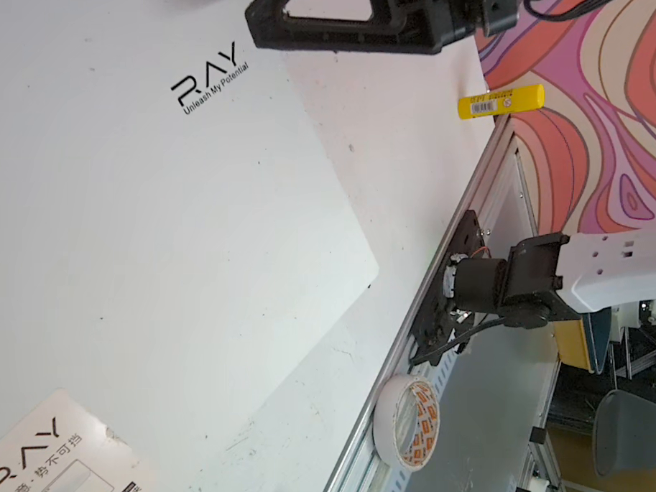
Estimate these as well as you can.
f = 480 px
A straight line from the surface at [182, 126] to the surface at [161, 444] would be 17.5 centimeters long.
The surface at [161, 444] has a depth from the camera of 27.9 centimeters.
The segment joining the surface at [8, 457] and the surface at [225, 477] has a length of 14.6 centimeters.
In this image, the depth of the surface at [225, 477] is roughly 32.6 centimeters.
The distance from the camera to the surface at [182, 126] is 28.0 centimeters.
From the lens, the surface at [210, 284] is about 29.9 centimeters away.
Going straight from the surface at [181, 248] to the surface at [210, 284] covers 3.0 centimeters.
The surface at [181, 248] is farther from the camera than the surface at [8, 457] by 6.4 centimeters.
